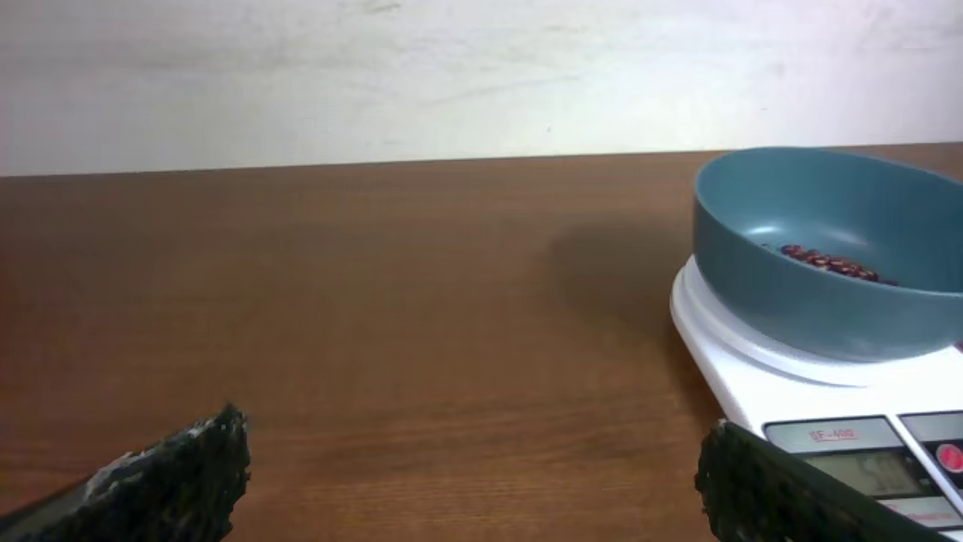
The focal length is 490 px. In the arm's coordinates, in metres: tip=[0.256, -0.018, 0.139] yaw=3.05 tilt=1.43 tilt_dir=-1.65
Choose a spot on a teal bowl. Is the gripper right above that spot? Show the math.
Teal bowl: pixel (867, 210)
Spot straight below the gripper: below the picture
Gap right in the picture ≈ 0.259 m
Gap up in the picture ≈ 0.237 m
Picture right, in the arm's axes = (cos(yaw), sin(yaw)) = (cos(3.05), sin(3.05)) = (-0.996, 0.091)
Picture up, in the arm's axes = (-sin(yaw), cos(yaw)) = (-0.091, -0.996)
Move = gap right · picture right + gap up · picture up = 0.259 · (-0.996, 0.091) + 0.237 · (-0.091, -0.996) = (-0.280, -0.212) m
Target = tip + move = (0.256, -0.018) + (-0.280, -0.212) = (-0.024, -0.230) m
Length of the move = √((-0.280)² + (-0.212)²) = 0.351 m
Lined up (within 0.02 m)? 0.351 ≥ 0.02, so no
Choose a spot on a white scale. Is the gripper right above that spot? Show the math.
White scale: pixel (864, 416)
Spot straight below the gripper: below the picture
Gap right in the picture ≈ 0.197 m
Gap up in the picture ≈ 0.108 m
Picture right, in the arm's axes = (cos(yaw), sin(yaw)) = (cos(3.05), sin(3.05)) = (-0.996, 0.091)
Picture up, in the arm's axes = (-sin(yaw), cos(yaw)) = (-0.091, -0.996)
Move = gap right · picture right + gap up · picture up = 0.197 · (-0.996, 0.091) + 0.108 · (-0.091, -0.996) = (-0.206, -0.090) m
Target = tip + move = (0.256, -0.018) + (-0.206, -0.090) = (0.050, -0.108) m
Length of the move = √((-0.206)² + (-0.090)²) = 0.225 m
Lined up (within 0.02 m)? 0.225 ≥ 0.02, so no
